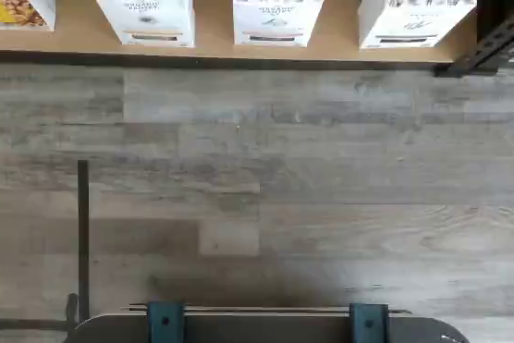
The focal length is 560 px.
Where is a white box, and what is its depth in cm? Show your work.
Pixel: (391, 23)
Endpoints: (359, 24), (456, 24)
Span in the image = 456 - 359 = 97 px
Physical span ~ 14.7 cm
Distance from the camera = focal length * physical span / span in the image = 560 * 14.7 / 97 = 84.9 cm
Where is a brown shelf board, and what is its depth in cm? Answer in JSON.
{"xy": [83, 31], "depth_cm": 93.2}
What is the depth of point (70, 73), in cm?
100.8
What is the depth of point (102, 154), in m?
1.004
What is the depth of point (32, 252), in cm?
100.6
